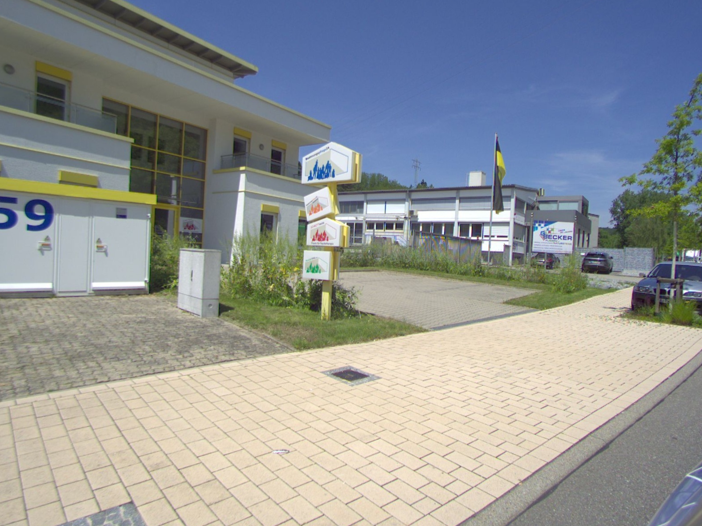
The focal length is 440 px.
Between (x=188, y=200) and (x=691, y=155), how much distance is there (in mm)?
17134

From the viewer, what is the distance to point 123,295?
9.16 metres

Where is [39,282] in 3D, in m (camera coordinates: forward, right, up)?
(8.25, -5.86, -0.35)

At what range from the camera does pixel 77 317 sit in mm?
6916

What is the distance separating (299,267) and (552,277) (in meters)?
11.6

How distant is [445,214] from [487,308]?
3137 cm

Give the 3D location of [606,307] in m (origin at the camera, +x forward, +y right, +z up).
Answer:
(12.48, 7.12, -1.19)

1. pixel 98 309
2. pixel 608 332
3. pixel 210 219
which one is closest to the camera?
pixel 98 309

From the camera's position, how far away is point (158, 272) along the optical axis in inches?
399

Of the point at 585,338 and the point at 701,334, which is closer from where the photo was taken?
the point at 585,338

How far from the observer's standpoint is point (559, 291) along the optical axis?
51.1 feet

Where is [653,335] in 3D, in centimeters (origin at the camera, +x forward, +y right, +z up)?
(841, 568, -132)

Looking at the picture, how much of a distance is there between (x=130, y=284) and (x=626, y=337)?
1004 centimetres

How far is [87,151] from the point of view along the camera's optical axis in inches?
538

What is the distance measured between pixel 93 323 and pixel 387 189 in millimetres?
39519

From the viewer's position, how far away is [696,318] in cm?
1020

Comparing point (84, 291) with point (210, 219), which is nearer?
point (84, 291)

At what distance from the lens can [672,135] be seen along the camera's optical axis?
1078 centimetres

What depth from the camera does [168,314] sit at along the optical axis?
760cm

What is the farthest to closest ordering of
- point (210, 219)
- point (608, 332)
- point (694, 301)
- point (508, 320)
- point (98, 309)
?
point (210, 219) → point (694, 301) → point (508, 320) → point (608, 332) → point (98, 309)

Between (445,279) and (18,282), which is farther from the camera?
(445,279)

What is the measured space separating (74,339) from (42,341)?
1.13 ft

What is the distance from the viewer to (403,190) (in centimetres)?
4408
